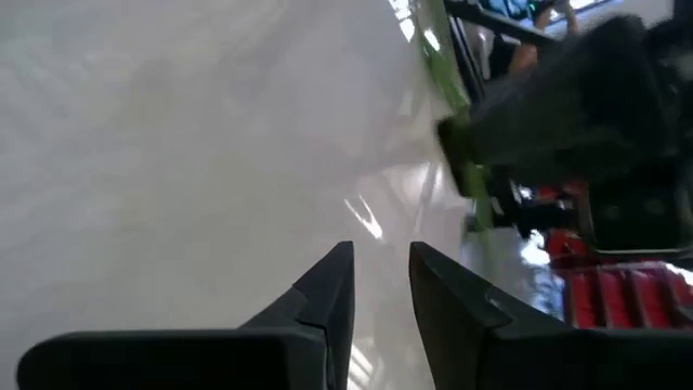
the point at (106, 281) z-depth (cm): 13
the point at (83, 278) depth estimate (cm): 12
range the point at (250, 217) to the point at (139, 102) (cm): 7
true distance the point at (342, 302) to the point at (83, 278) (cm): 10
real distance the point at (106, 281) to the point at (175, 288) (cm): 3
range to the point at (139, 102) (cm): 15
